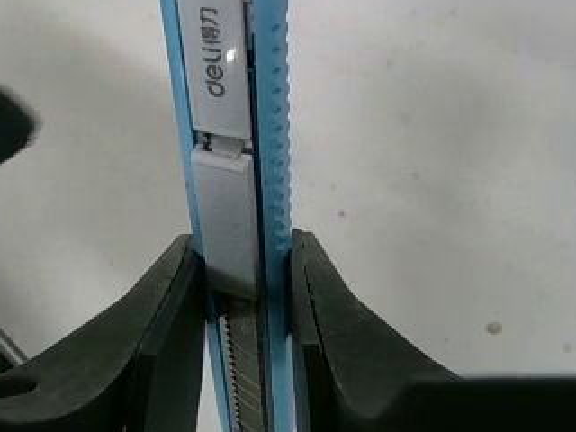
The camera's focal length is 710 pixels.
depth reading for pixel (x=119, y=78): 13.9 inches
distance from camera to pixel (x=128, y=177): 14.3 inches
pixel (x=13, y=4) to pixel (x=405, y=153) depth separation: 5.8 inches
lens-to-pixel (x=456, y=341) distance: 10.2 inches
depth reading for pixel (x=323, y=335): 3.6 inches
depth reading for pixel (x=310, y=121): 11.0 inches
